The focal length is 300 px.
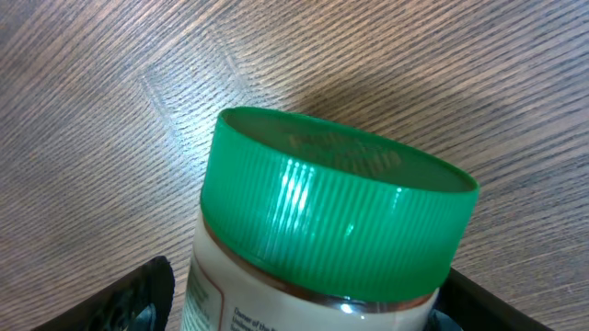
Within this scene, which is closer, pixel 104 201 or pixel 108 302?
pixel 108 302

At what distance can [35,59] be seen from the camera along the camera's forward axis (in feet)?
0.440

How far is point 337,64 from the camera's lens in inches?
4.26

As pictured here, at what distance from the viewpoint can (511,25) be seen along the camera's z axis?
0.094m

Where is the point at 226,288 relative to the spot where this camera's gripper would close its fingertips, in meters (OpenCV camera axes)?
(-0.013, -0.008, -0.033)

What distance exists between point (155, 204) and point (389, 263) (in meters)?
0.118

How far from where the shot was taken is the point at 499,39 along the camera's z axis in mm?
96

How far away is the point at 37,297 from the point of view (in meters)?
0.175

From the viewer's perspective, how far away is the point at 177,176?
0.439ft

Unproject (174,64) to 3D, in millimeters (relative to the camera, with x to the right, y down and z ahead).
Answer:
(-49, -41, 121)

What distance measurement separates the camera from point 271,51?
4.40 inches

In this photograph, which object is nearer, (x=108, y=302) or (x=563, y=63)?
(x=108, y=302)

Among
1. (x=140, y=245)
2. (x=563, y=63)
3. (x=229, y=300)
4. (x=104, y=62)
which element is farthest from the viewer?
(x=140, y=245)

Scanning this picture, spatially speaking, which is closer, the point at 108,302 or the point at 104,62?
the point at 108,302

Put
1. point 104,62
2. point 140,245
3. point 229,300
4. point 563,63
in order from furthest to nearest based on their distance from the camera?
point 140,245 > point 104,62 > point 563,63 > point 229,300

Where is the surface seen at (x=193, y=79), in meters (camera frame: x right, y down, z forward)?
(-0.041, -0.035, 0.121)

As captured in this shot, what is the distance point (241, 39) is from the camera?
11.3 cm

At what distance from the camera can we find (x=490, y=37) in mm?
96

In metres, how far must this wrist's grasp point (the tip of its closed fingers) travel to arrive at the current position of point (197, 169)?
0.064

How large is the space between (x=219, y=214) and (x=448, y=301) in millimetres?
61

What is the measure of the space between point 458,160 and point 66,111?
17.0cm

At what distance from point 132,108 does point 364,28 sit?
0.102 metres

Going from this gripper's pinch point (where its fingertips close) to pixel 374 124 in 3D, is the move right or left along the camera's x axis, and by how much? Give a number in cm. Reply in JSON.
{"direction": "right", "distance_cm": 3.0}

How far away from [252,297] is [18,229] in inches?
7.02

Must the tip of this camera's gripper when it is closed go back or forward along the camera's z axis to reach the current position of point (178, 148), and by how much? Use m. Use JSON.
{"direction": "forward", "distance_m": 0.035}

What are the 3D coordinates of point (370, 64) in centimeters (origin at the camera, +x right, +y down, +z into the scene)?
(2.7, -3.6, 10.6)

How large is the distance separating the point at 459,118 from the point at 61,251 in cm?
20.4
